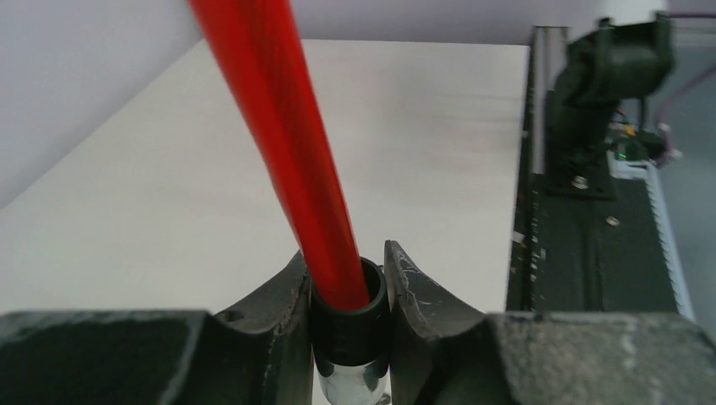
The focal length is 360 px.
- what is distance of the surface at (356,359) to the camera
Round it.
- 9 centimetres.
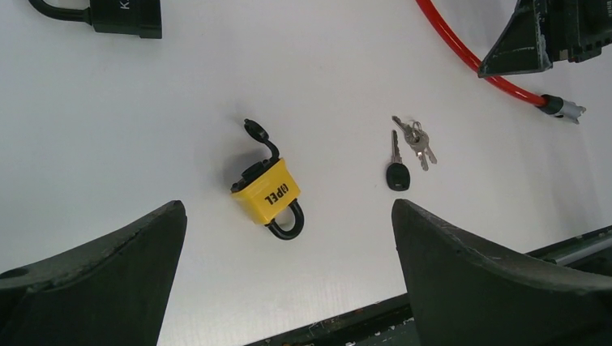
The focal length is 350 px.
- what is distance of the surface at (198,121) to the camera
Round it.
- 28 centimetres.
